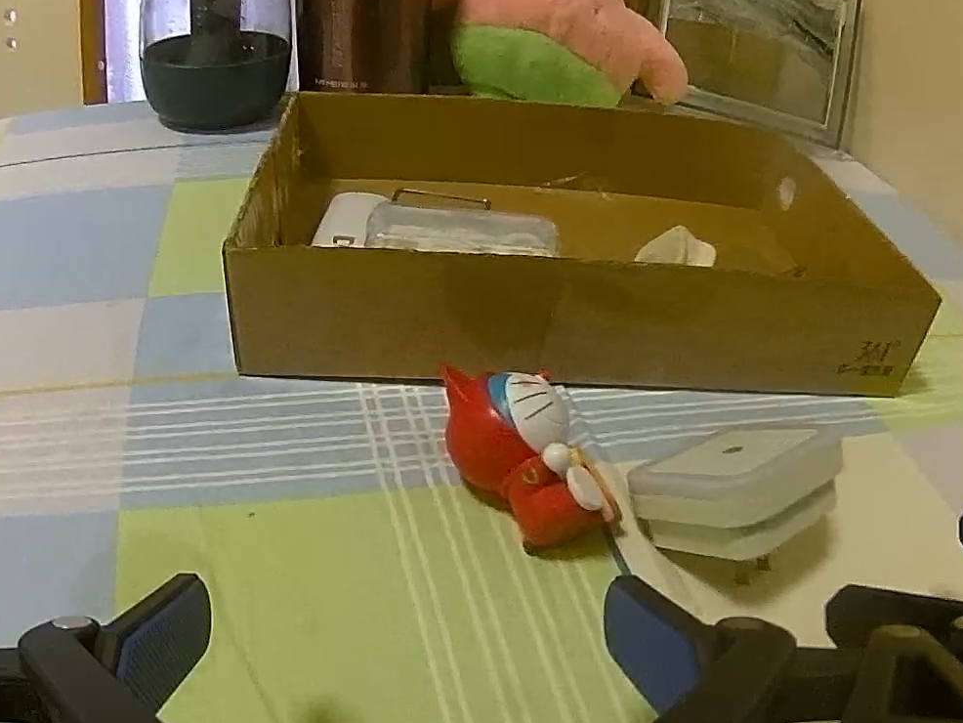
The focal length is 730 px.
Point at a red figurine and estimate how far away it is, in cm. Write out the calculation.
Pixel: (507, 433)
Opposite edges: (482, 376), (562, 543)
Apparent size = sqrt((562 - 482)^2 + (543 - 376)^2) = 185 px
Actual size ≈ 6.4 cm
Depth = focal length * actual size / apparent size = 730 * 6.4 / 185 = 25.3 cm
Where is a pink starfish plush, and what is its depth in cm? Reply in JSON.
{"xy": [545, 27], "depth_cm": 50.8}
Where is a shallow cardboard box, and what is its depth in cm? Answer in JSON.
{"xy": [811, 300], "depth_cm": 28.3}
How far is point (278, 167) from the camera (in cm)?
36.1
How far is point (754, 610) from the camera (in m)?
0.229
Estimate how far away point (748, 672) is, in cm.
8.1
